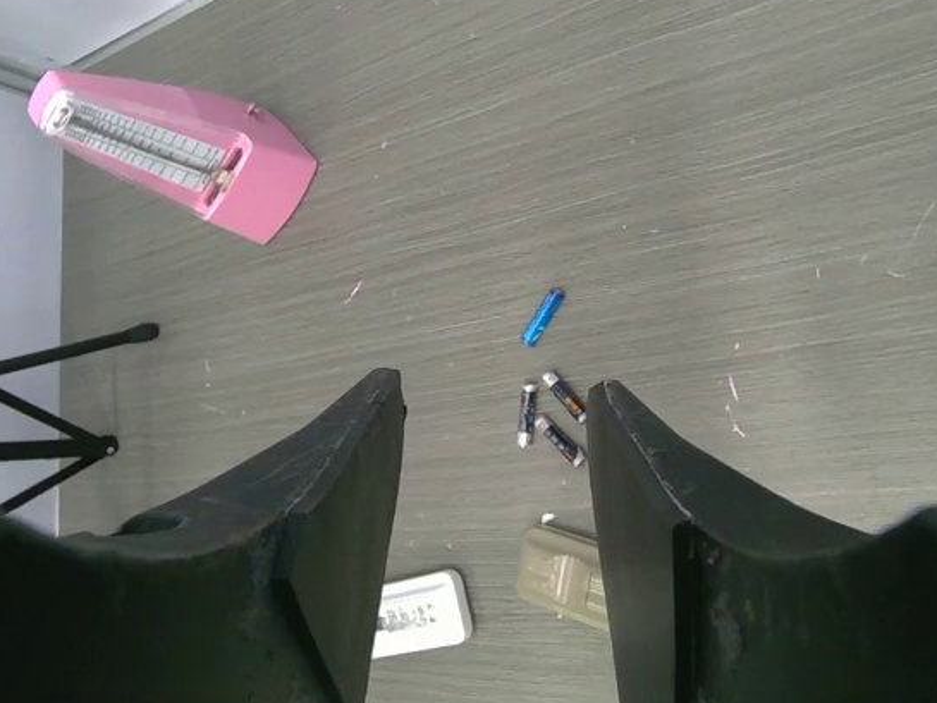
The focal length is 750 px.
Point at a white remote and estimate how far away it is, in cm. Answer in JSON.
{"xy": [425, 623], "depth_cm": 51.8}
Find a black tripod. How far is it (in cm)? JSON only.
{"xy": [91, 447], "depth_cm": 72.8}
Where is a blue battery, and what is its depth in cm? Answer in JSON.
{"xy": [551, 301], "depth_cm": 51.0}
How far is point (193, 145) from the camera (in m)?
0.574
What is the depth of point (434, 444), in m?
0.555
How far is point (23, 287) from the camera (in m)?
0.842
